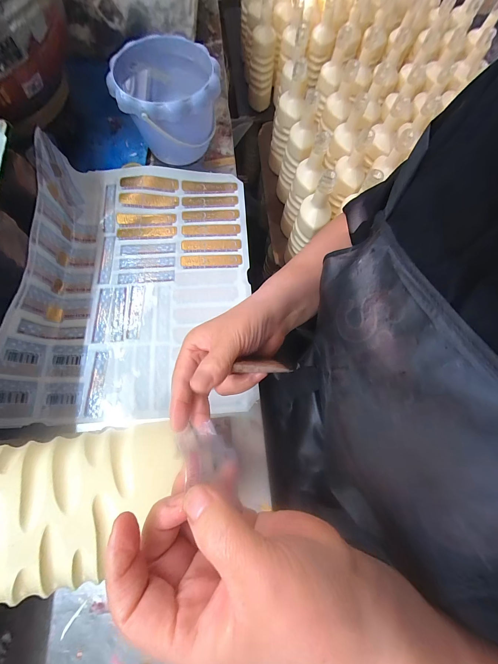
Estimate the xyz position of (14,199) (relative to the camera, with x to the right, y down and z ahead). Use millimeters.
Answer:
(-269, -151, 306)

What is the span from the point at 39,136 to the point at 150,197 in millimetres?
149

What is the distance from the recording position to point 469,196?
17.0 centimetres

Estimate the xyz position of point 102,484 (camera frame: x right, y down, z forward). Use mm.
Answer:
(-108, 112, 197)

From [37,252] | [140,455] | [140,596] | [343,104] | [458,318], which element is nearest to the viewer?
[140,596]

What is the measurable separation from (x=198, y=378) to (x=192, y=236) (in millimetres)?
294

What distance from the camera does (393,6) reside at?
2.586ft

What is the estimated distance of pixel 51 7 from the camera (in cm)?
31.4

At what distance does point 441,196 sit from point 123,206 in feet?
1.386

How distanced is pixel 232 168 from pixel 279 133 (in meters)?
0.366

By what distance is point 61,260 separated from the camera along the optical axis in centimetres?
38.5

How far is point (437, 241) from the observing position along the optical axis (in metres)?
0.185

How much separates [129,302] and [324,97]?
0.744 meters

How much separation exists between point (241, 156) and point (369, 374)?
119.0cm

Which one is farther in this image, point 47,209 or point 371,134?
point 371,134

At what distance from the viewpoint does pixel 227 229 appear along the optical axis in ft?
1.410

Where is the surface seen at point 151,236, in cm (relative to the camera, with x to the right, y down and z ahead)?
(-15.4, -15.0, 42.0)

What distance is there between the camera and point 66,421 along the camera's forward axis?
1.099 feet

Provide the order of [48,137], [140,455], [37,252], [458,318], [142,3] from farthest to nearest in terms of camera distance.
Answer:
[142,3] → [48,137] → [37,252] → [140,455] → [458,318]

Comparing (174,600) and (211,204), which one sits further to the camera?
(211,204)

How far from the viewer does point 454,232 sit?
175 millimetres

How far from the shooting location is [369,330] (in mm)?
212
